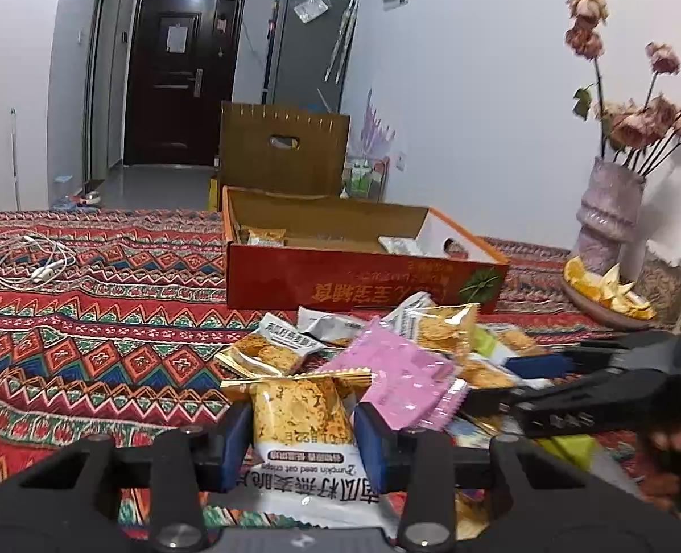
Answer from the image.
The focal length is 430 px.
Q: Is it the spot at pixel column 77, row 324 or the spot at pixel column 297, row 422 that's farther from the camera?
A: the spot at pixel column 77, row 324
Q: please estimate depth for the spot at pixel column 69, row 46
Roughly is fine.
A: 216 cm
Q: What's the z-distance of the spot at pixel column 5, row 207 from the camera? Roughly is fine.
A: 215 cm
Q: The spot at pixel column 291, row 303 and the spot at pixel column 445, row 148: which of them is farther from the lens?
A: the spot at pixel column 445, row 148
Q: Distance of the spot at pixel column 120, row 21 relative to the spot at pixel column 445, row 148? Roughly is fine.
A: 366 cm
